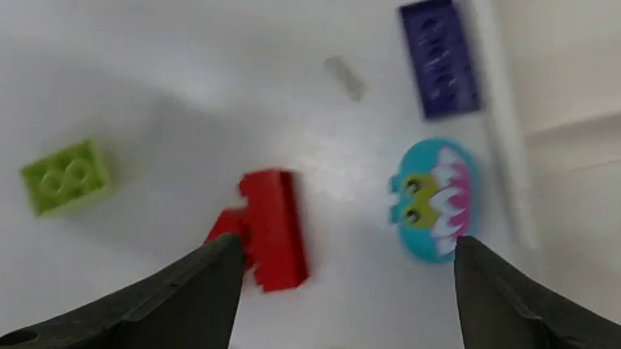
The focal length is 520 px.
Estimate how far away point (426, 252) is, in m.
0.26
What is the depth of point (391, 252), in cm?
29.0
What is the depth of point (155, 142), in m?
0.30
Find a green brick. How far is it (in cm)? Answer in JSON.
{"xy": [70, 177], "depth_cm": 28.9}
